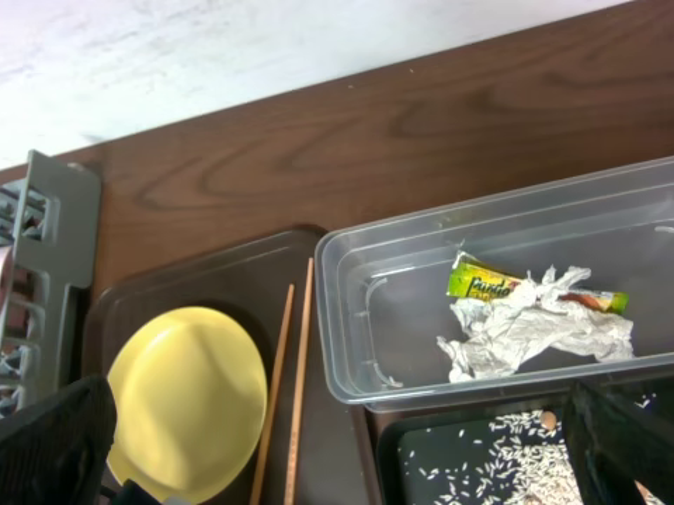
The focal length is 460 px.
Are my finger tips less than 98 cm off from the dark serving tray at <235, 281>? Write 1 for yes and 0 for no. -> 1
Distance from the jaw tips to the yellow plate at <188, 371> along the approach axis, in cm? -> 30.0 cm
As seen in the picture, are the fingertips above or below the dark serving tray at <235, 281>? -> below
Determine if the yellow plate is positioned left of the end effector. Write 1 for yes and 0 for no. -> 1
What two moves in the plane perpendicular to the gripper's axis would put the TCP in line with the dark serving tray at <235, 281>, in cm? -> left 10.8 cm, then down 16.2 cm
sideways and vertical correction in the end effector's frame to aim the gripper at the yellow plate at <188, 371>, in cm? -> left 15.0 cm, then down 23.5 cm
